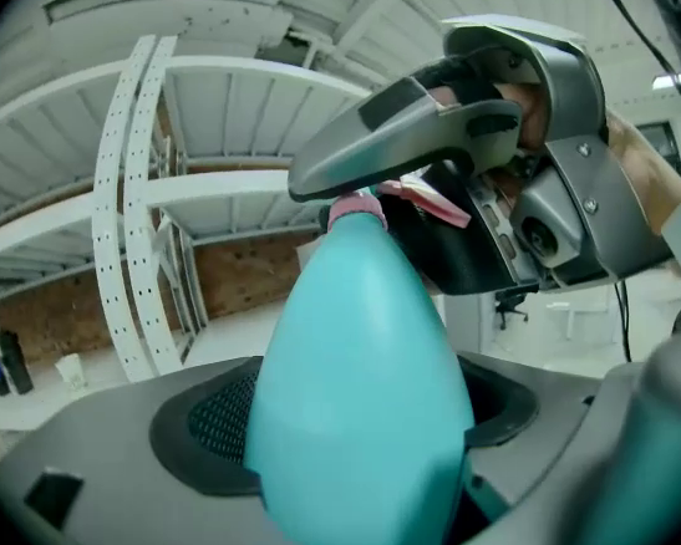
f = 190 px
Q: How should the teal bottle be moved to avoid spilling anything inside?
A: Keep it upright and move it smoothly.
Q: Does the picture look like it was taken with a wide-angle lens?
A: Yes, straight lines look curved.
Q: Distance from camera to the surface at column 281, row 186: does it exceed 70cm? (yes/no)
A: no
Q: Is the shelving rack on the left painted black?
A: No, it's white.
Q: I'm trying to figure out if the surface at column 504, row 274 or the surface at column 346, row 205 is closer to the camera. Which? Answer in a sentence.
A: Comparing the surface at column 504, row 274 with the surface at column 346, row 205, the nearer to the camera is the surface at column 504, row 274.
